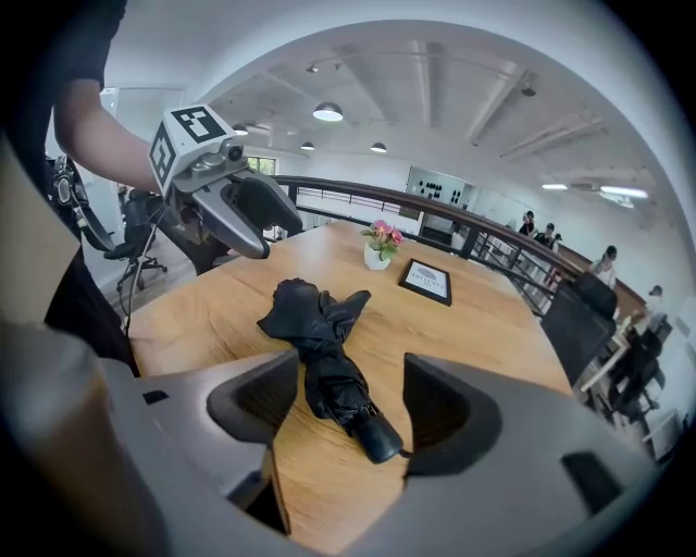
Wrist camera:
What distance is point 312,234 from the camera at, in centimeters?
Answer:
Approximately 67.8 cm
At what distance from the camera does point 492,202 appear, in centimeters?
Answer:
Approximately 429.1 cm
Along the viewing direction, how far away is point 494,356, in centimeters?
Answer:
Approximately 26.3 cm
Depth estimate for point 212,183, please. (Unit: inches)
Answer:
Approximately 5.1 in
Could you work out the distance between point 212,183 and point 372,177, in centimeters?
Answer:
Approximately 647.2 cm
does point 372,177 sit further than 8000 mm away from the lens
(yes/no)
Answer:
No
